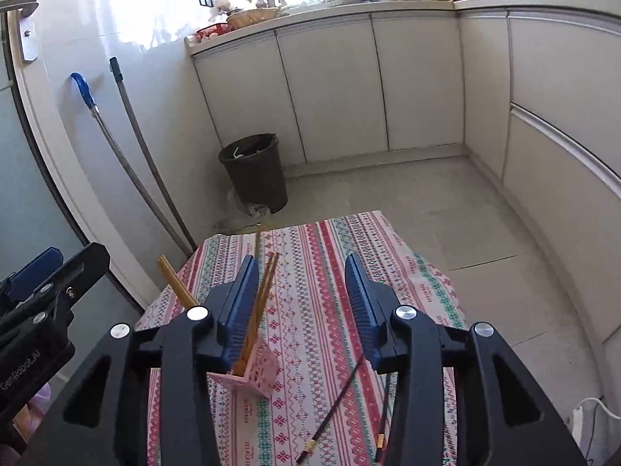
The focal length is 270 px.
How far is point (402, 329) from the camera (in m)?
0.07
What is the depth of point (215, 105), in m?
1.18
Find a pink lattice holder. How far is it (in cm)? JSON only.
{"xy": [262, 367], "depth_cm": 29.5}
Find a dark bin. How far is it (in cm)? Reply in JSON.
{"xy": [250, 160], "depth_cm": 100.7}
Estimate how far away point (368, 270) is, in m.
0.47
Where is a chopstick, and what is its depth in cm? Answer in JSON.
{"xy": [334, 407], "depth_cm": 27.7}
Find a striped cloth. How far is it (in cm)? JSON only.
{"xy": [308, 326], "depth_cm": 40.1}
